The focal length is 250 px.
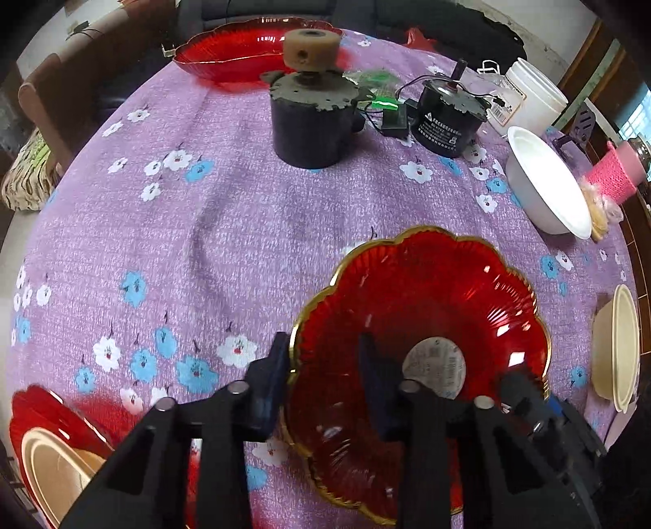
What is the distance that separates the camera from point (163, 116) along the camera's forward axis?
0.574 feet

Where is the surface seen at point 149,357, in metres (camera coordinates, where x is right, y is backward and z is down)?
(-0.099, -0.111, 0.047)

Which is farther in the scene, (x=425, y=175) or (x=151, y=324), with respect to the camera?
(x=425, y=175)

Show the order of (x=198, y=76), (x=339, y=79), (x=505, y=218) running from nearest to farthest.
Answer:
(x=339, y=79), (x=505, y=218), (x=198, y=76)

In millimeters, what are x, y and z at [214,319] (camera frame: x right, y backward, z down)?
(-59, -123, 24)

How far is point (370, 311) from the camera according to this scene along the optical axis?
0.127 metres

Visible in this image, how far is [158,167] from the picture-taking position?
15.3 centimetres

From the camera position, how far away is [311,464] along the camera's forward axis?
0.275ft

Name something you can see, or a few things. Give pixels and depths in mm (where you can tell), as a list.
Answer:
- counter (244, 228): 143 mm
- white bowl (549, 183)
- white tub (529, 94)
- red glass plate (423, 301)

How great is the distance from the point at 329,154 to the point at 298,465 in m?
0.189

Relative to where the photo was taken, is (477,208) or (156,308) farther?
(477,208)

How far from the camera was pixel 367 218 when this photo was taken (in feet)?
0.503

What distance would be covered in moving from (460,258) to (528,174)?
0.113m

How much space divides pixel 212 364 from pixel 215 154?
0.146m

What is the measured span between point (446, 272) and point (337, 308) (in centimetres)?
6.7

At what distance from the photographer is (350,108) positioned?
126mm

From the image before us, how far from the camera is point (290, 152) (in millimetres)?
155

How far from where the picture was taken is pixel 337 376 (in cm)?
11.2
